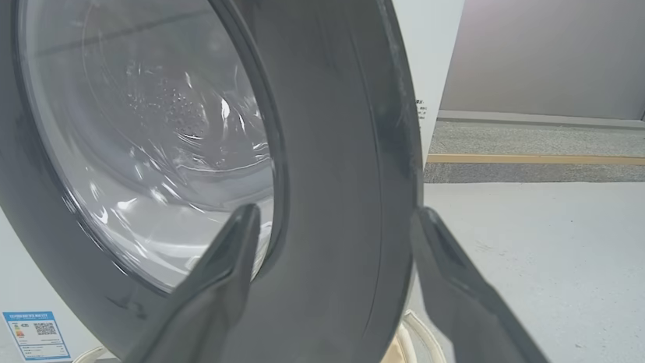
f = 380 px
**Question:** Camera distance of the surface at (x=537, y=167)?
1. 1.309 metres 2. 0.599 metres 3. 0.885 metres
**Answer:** 1

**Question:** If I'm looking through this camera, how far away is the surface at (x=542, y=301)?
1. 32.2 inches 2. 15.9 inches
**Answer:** 1

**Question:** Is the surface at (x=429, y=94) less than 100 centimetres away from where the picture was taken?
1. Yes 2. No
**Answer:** 1

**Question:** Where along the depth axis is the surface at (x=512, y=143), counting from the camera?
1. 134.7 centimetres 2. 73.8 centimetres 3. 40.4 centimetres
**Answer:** 1

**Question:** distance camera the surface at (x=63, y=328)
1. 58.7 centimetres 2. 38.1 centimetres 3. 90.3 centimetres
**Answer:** 1

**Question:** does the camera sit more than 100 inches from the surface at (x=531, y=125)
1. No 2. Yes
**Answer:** 1

